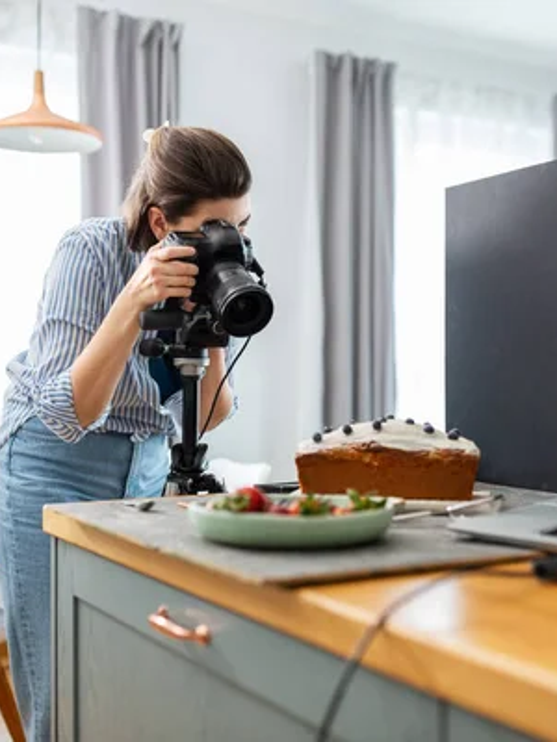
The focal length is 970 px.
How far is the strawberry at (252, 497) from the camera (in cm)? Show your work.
Endpoints: (236, 491), (270, 508)
Real size ≈ 3.1 cm
Apparent size = sqrt((270 - 236)^2 + (508 - 491)^2) = 38 px
Depth = focal length * real size / apparent size = 970 * 3.1 / 38 = 79.1 cm
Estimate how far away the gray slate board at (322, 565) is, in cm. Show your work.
Endpoints: (71, 519), (528, 550)
Real size ≈ 35.2 cm
Apparent size = sqrt((528 - 71)^2 + (550 - 519)^2) = 458 px
Depth = focal length * real size / apparent size = 970 * 35.2 / 458 = 74.6 cm
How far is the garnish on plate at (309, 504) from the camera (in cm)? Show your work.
Endpoints: (217, 499), (387, 507)
Real size ≈ 13.8 cm
Apparent size = sqrt((387 - 217)^2 + (507 - 499)^2) = 170 px
Depth = focal length * real size / apparent size = 970 * 13.8 / 170 = 78.7 cm
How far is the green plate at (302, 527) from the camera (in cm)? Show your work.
Endpoints: (191, 525), (389, 528)
Real size ≈ 15.3 cm
Apparent size = sqrt((389 - 191)^2 + (528 - 525)^2) = 198 px
Depth = focal length * real size / apparent size = 970 * 15.3 / 198 = 75.0 cm
